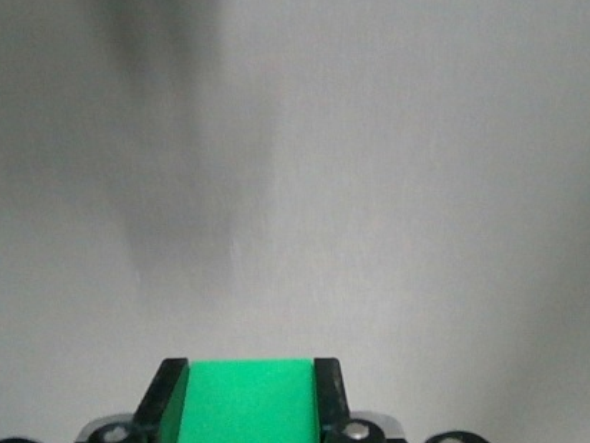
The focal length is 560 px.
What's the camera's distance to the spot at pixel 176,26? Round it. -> The picture puts the spot at pixel 176,26 at a depth of 19 centimeters.
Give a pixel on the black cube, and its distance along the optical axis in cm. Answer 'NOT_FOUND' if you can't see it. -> NOT_FOUND
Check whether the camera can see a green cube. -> yes
